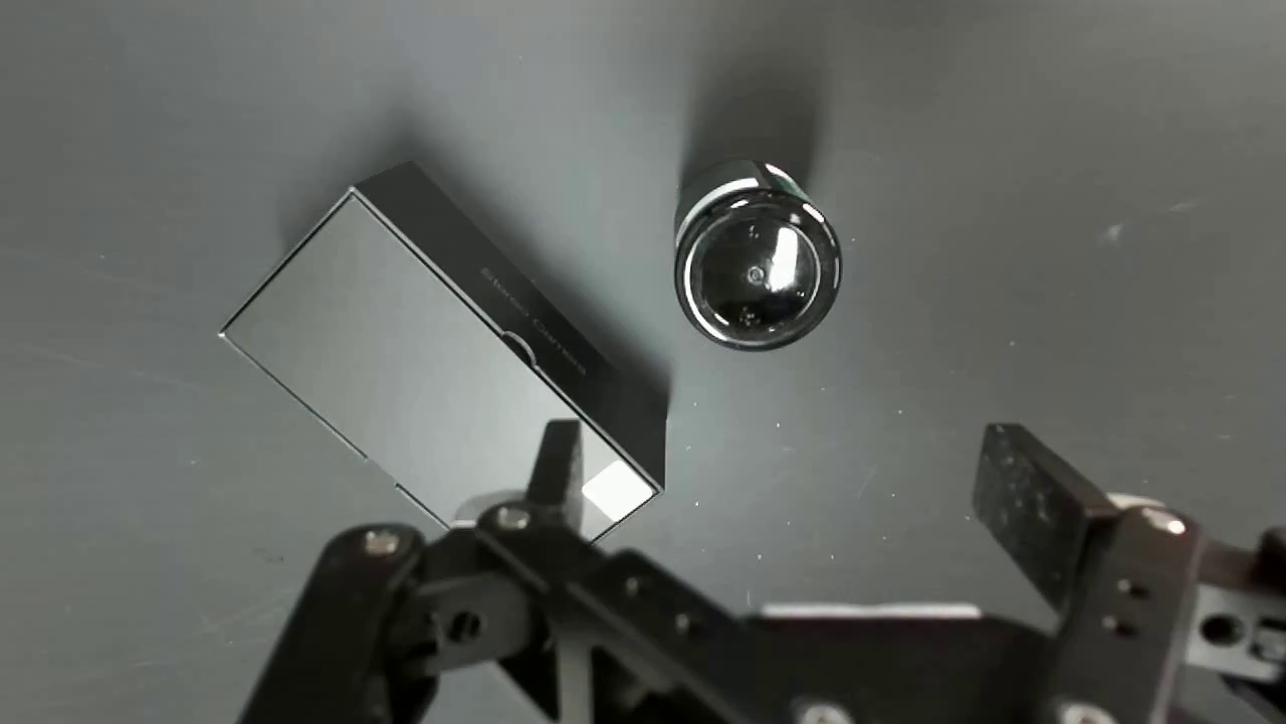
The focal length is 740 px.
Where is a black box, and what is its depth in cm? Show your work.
Position in the image: (421, 363)
Opposite edges: (305, 237), (620, 521)
Span in pixels = sqrt((620 - 305)**2 + (521 - 237)**2) = 424 px
Physical span ~ 19.6 cm
Depth = focal length * physical span / span in pixels = 740 * 19.6 / 424 = 34.2 cm
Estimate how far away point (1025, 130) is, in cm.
36.2
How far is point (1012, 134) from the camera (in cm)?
36.2
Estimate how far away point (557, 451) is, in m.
0.138
